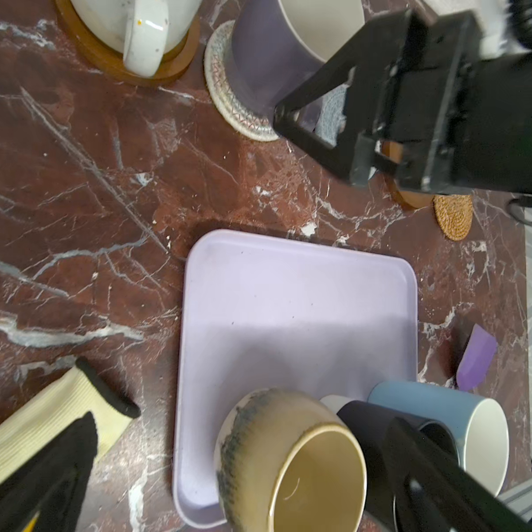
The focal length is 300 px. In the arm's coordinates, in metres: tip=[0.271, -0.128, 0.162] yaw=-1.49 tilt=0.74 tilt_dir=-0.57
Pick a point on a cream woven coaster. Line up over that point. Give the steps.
Cream woven coaster: at (232, 99)
Going straight down, the gripper lands at: (136, 356)
Error right in the image: about 0.074 m
Error up in the image: about 0.209 m
Image right, in the arm's axes = (cos(yaw), sin(yaw)) = (cos(-1.49), sin(-1.49)) = (0.081, -0.997)
Image up, in the arm's axes = (-sin(yaw), cos(yaw)) = (0.997, 0.081)
Move = error right * image right + error up * image up = 0.074 * (0.081, -0.997) + 0.209 * (0.997, 0.081) = (0.214, -0.057) m
Goal = tip + move = (0.271, -0.128) + (0.214, -0.057) = (0.485, -0.185) m
Distance to move = sqrt(0.214^2 + (-0.057)^2) = 0.221 m
Lined up before moving (within 0.02 m)? 0.221 >= 0.02, so no
